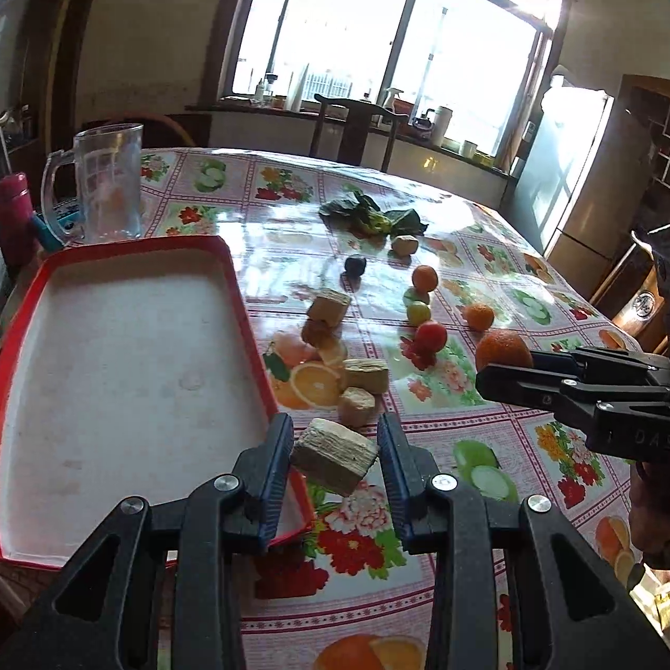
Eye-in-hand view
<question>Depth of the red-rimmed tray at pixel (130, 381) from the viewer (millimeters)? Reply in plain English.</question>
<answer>Looking through the camera, the red-rimmed tray at pixel (130, 381) is about 201 mm away.</answer>
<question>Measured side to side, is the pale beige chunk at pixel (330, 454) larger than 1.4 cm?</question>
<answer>Yep.</answer>
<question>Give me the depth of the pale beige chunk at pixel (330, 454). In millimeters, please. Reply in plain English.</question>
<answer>The pale beige chunk at pixel (330, 454) appears at a camera distance of 103 mm.</answer>
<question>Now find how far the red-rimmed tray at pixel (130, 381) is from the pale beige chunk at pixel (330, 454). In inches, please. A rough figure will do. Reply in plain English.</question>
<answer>The distance of the pale beige chunk at pixel (330, 454) from the red-rimmed tray at pixel (130, 381) is about 7 in.</answer>
